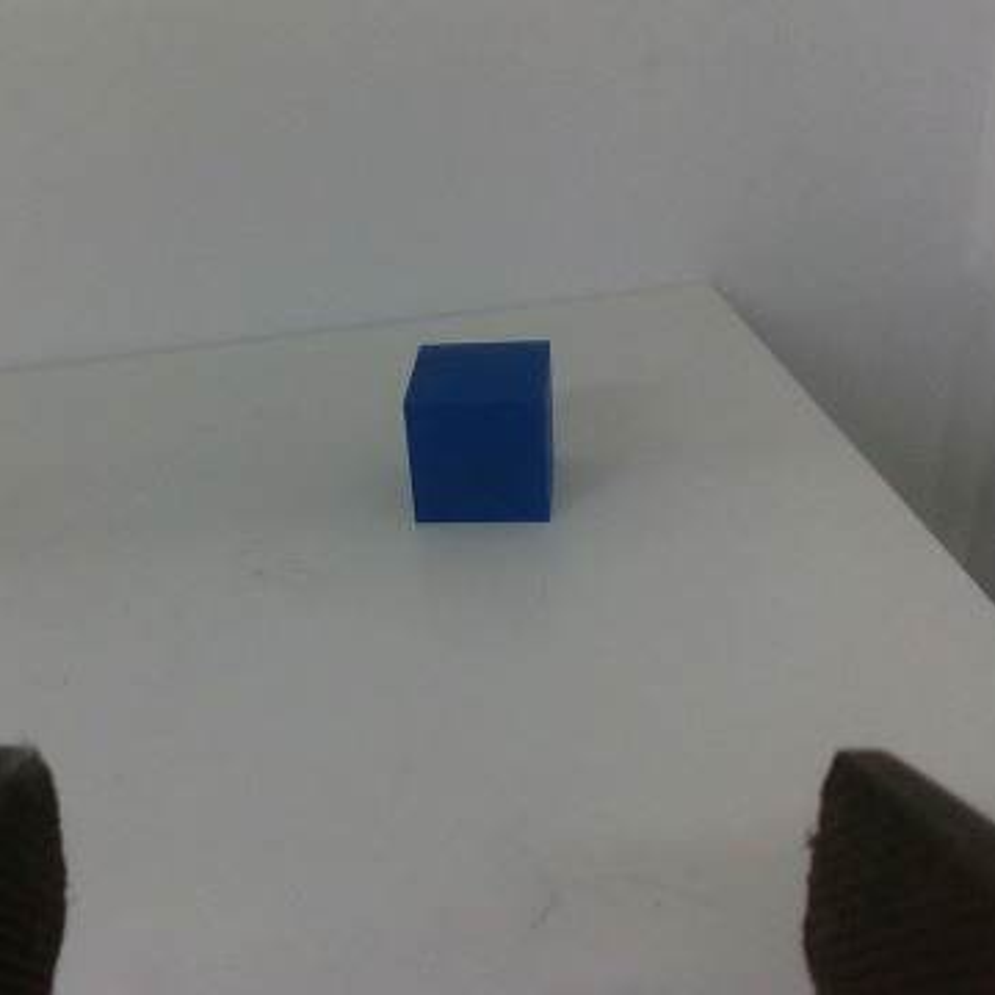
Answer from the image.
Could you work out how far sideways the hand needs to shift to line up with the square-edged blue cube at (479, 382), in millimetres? 31mm right
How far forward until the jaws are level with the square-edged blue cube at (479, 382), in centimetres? Approximately 32.6cm
